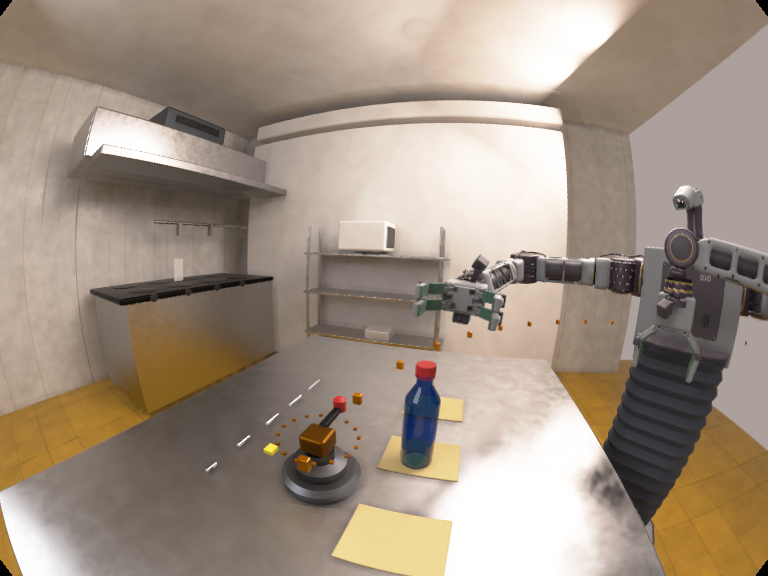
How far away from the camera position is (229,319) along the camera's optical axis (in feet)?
8.11

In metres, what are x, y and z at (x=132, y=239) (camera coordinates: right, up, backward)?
(-2.678, 0.516, -2.147)

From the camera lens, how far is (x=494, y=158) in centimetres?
233.3

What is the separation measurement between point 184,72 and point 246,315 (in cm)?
259.5

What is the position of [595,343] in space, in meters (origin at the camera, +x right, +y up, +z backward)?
(2.517, -0.661, -2.675)

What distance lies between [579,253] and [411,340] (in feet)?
6.99

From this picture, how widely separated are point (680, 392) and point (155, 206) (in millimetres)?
4054

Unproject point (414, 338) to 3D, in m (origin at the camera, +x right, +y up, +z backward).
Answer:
(0.288, -0.477, -2.636)

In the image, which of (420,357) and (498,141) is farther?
(498,141)

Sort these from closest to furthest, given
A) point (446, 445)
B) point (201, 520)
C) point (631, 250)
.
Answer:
point (201, 520)
point (446, 445)
point (631, 250)

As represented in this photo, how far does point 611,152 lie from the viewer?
2343 mm

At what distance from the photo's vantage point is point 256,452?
0.48m

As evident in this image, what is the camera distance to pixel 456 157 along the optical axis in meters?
2.43

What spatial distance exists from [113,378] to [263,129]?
10.680 ft

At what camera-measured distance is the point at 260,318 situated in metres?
2.94

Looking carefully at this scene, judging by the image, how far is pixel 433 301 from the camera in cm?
50.1

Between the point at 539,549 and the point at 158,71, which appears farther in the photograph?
the point at 158,71

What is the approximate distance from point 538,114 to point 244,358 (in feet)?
12.75

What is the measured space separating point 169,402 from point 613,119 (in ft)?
17.10

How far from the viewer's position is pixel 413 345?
2.43 meters

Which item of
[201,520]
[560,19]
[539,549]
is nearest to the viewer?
[539,549]

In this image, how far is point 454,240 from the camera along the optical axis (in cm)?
253.8
